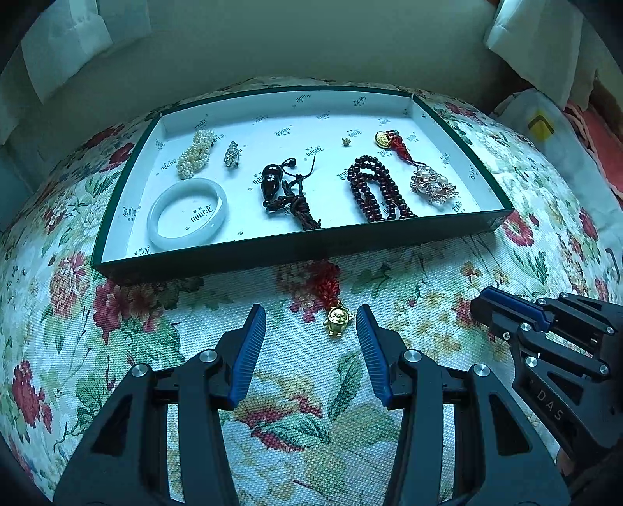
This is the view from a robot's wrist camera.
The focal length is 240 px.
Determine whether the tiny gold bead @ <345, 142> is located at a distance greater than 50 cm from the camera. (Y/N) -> N
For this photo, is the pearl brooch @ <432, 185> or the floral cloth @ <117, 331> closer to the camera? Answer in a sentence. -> That would be the floral cloth.
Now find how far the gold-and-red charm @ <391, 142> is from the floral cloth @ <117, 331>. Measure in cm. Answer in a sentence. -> It's about 29.4 cm.
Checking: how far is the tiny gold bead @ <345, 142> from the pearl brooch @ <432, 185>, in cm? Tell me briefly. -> ~9.4 cm
